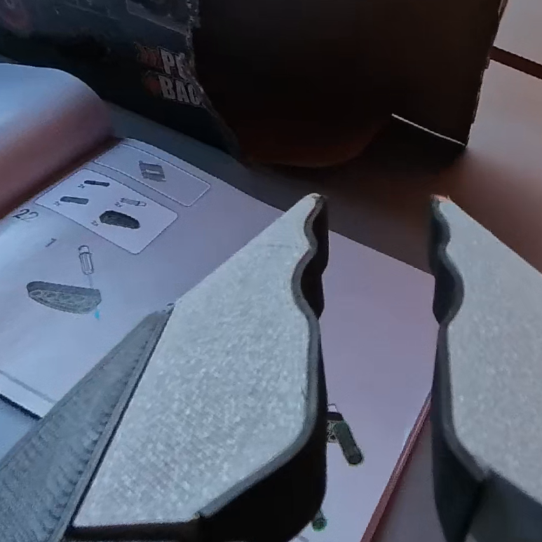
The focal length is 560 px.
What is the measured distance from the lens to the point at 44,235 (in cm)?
25.5

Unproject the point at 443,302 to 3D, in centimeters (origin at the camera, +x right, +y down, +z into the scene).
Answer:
(3.5, 0.6, 10.7)

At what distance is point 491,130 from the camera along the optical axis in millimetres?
316

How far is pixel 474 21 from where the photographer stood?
0.790 ft

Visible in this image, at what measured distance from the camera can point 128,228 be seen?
258 mm

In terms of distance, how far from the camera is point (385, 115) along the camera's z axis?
0.967 feet

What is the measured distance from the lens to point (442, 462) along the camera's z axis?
75mm

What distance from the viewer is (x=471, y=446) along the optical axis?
0.227 ft

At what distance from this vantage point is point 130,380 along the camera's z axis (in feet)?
0.288

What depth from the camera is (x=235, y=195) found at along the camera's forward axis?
273mm
